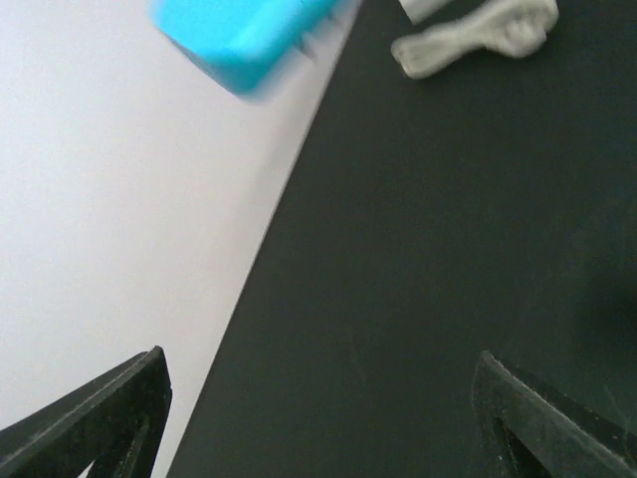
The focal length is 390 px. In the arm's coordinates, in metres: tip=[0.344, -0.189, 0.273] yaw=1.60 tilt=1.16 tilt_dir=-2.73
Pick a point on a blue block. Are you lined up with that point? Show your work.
Blue block: at (235, 39)
Spot straight below the gripper: (573, 452)
Error right in the image ≈ 0.015 m, ignoring height (the point only appears left of the landing spot because of the viewpoint)
Error up in the image ≈ 0.067 m
Image right, in the arm's axes = (cos(yaw), sin(yaw)) = (cos(1.60), sin(1.60)) = (-0.029, 1.000)
Image up, in the arm's axes = (-sin(yaw), cos(yaw)) = (-1.000, -0.029)
Move = error right × image right + error up × image up = 0.015 × (-0.029, 1.000) + 0.067 × (-1.000, -0.029) = (-0.067, 0.013) m
New position = tip + move = (0.344, -0.189) + (-0.067, 0.013) = (0.277, -0.176) m
Length of the move = √((-0.067)² + 0.013²) = 0.068 m
Lined up (within 0.02 m)? 0.068 ≥ 0.02, so no
